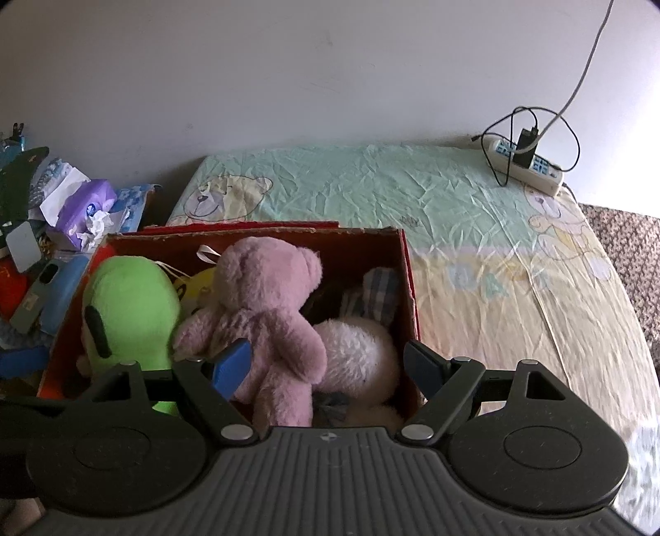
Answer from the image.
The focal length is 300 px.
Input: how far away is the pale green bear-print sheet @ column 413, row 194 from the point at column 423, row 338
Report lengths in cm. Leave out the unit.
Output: 25.3
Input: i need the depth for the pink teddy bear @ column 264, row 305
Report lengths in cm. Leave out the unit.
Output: 17.7
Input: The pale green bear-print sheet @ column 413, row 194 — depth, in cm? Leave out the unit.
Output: 47.2
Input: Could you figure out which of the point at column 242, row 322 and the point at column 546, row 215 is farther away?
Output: point at column 546, row 215
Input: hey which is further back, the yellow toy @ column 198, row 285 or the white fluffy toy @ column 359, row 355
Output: yellow toy
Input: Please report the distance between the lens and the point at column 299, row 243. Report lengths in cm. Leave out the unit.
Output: 25.4
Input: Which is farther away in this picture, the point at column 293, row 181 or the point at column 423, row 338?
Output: point at column 293, row 181
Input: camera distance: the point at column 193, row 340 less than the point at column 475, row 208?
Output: Yes
